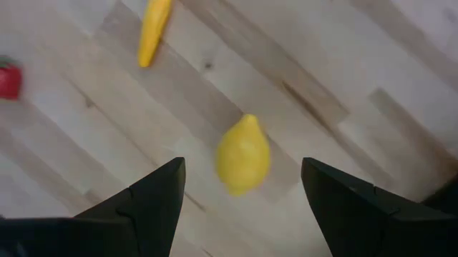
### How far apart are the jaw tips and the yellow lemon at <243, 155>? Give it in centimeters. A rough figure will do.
Approximately 7 cm.

